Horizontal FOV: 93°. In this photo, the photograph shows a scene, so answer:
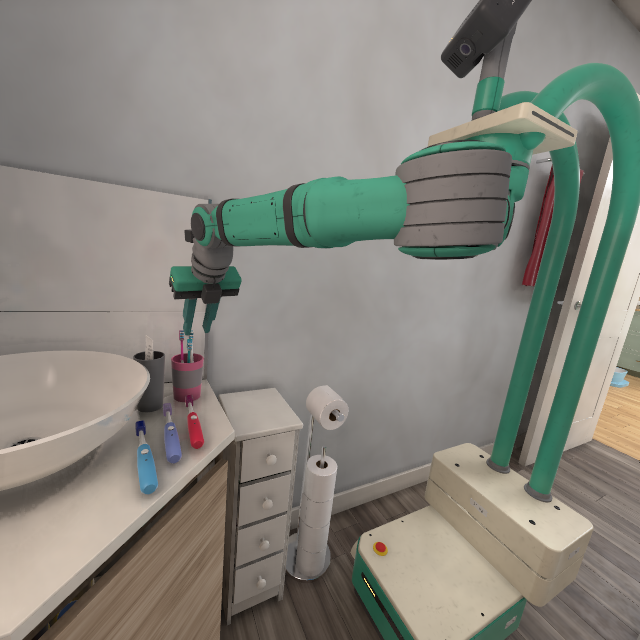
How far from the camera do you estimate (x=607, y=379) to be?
2081 millimetres

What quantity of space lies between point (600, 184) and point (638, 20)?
2.759 ft

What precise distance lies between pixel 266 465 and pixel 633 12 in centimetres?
259.6

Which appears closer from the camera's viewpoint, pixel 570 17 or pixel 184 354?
pixel 184 354

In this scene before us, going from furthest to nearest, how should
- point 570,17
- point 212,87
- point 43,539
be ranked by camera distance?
point 570,17 → point 212,87 → point 43,539

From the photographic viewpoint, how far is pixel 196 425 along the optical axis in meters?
0.663

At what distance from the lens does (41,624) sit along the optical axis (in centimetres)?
37.9

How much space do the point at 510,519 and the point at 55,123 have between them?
5.144 feet

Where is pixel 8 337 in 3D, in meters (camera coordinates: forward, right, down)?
(0.710, -0.727, 0.041)

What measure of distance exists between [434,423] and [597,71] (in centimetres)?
141.4

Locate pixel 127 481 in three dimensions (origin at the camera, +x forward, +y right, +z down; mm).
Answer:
(528, -334, 280)

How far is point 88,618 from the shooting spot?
40.5 centimetres

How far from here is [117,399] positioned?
26.41 inches

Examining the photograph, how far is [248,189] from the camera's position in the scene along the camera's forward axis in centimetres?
88.5

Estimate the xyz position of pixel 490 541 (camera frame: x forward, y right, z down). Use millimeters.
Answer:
(971, 544, 707)

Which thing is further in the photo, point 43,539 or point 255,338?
point 255,338

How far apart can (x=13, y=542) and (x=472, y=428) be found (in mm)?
1890

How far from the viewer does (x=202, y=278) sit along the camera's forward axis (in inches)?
22.76

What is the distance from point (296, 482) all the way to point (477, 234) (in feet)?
4.056

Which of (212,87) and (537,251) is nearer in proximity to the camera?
(212,87)

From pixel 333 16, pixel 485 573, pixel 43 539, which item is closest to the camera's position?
pixel 43 539

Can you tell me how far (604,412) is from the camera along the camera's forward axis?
274.7 centimetres

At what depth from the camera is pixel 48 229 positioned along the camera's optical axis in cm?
69.8
